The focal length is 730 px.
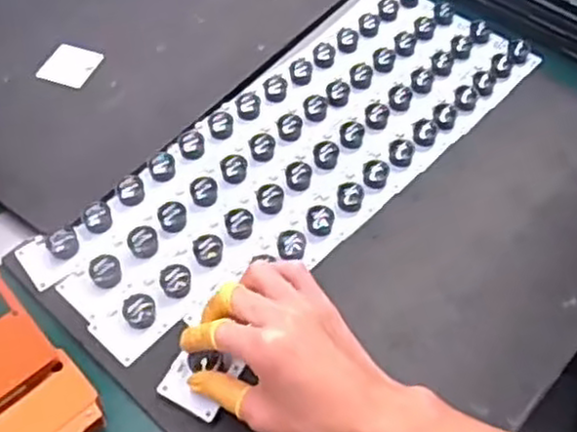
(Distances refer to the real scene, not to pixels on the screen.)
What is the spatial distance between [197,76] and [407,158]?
0.208 meters

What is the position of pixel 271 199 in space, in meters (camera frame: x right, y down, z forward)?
(-0.012, -0.015, 0.593)

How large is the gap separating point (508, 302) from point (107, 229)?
317 millimetres

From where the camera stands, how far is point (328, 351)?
1.475ft

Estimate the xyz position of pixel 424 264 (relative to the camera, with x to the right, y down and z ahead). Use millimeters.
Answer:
(107, 37, 570)

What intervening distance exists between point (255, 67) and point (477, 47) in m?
0.226

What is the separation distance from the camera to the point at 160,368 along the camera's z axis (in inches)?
20.53

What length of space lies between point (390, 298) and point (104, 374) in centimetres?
20.8

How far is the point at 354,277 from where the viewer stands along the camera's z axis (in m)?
0.557

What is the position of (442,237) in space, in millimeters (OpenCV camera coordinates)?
(127, 16, 590)

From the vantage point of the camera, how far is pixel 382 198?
0.608m

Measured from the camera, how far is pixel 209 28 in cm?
71.3

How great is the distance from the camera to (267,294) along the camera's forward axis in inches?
18.30

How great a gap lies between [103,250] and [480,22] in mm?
423

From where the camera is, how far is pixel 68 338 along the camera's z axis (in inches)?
21.11

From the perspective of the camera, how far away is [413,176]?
2.048 feet

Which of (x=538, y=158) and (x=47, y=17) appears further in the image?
(x=47, y=17)

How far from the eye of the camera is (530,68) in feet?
2.304

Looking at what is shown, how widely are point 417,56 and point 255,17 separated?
16.7 centimetres
